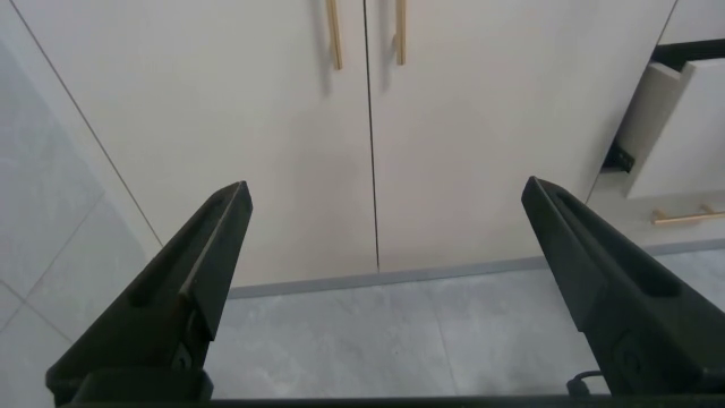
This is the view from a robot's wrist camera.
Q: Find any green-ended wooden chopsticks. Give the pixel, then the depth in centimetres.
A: not found
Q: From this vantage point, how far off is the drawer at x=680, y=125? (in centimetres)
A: 51.9 cm
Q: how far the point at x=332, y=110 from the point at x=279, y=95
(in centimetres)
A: 7.5 cm
